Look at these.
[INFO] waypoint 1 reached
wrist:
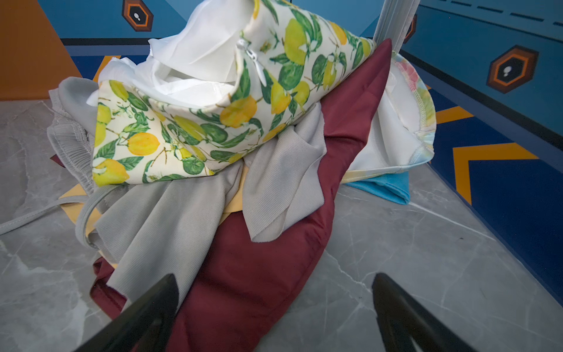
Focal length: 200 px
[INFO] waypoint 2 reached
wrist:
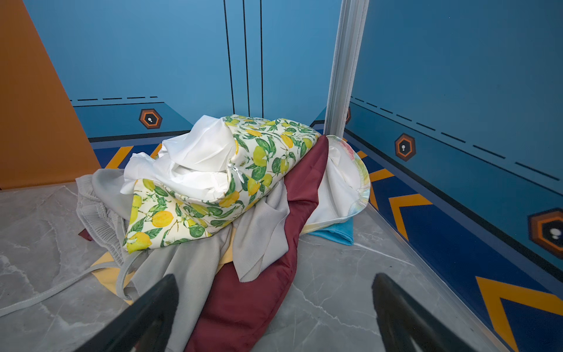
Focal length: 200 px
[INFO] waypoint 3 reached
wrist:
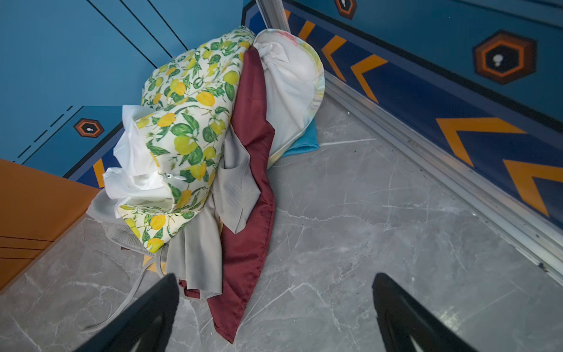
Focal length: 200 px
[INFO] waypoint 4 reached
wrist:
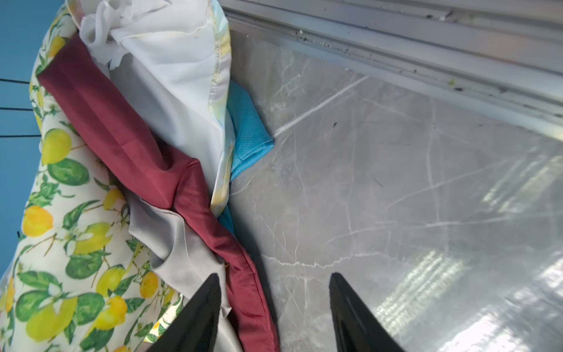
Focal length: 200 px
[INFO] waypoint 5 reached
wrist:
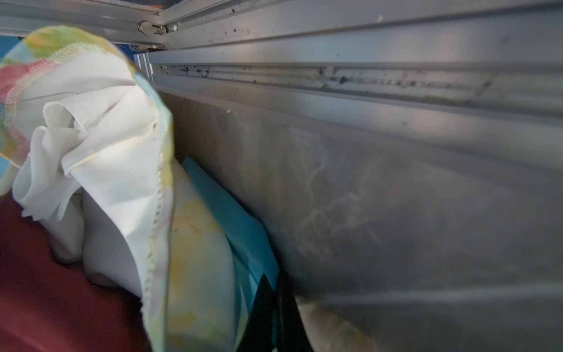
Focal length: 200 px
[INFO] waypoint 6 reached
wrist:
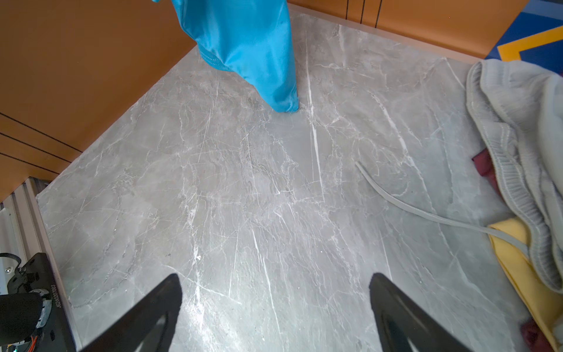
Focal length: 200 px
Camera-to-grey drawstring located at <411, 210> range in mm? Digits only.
259
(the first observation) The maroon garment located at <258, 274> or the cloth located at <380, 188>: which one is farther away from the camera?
cloth
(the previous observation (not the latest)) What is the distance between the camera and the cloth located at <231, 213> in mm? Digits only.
99
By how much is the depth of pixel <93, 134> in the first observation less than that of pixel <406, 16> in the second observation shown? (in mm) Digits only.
100
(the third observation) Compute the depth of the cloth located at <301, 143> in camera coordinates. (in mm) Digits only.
314
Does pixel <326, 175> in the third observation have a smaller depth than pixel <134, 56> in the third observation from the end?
No
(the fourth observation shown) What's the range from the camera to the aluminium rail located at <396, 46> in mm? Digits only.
130
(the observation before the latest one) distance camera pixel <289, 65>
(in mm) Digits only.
88
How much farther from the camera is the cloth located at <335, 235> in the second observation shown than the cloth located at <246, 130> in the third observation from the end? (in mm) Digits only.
144
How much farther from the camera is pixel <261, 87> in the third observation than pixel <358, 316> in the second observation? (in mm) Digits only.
67
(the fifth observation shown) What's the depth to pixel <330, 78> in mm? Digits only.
75
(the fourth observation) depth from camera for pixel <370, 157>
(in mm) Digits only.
134
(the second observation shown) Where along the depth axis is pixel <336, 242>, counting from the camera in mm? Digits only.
311
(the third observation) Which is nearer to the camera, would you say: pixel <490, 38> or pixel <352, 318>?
pixel <490, 38>
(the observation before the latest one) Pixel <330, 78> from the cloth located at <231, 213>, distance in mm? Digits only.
72
